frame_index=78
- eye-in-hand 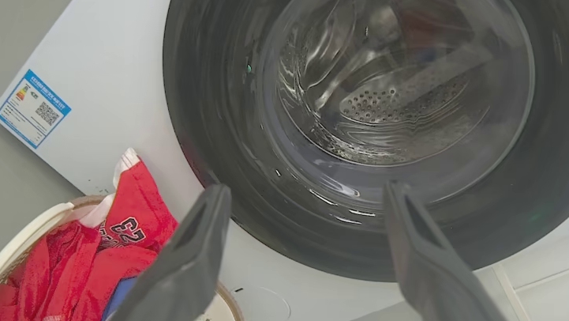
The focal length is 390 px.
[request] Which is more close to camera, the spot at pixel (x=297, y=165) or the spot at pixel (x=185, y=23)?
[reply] spot at pixel (x=185, y=23)
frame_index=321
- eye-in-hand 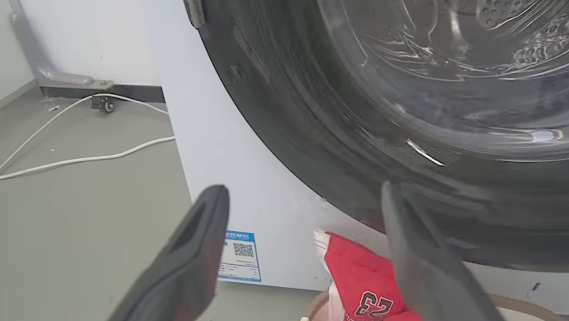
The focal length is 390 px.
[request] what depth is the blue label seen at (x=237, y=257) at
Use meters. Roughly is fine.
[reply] 0.55
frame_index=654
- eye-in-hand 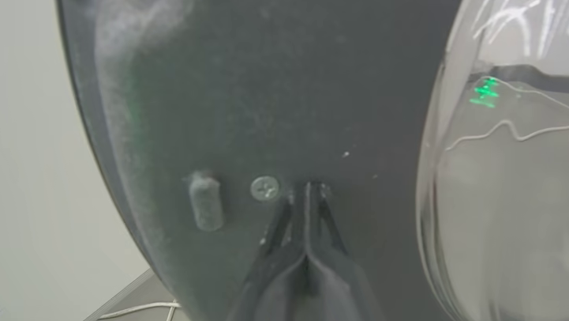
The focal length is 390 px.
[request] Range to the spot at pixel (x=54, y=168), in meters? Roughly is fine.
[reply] 0.58
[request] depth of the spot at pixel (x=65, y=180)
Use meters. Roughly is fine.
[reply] 0.59
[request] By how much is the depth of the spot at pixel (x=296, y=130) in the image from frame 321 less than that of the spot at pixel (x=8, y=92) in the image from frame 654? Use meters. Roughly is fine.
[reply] 0.14
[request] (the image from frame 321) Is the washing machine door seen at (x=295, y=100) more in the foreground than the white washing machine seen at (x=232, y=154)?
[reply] Yes.
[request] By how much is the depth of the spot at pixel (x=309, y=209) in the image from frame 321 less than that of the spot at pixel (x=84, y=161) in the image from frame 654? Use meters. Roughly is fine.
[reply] 0.14
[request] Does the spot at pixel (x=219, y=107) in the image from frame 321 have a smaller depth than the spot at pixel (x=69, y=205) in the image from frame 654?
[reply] Yes.
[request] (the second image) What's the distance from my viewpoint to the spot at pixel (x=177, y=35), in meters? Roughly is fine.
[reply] 0.36
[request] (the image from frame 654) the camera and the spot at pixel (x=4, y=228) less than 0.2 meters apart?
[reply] No.
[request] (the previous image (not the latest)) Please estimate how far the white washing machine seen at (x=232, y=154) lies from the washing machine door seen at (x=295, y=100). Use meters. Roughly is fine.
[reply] 0.12
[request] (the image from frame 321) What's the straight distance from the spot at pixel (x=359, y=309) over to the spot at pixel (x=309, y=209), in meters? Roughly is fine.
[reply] 0.12
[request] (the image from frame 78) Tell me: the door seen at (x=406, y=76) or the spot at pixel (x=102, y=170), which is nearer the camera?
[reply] door seen at (x=406, y=76)
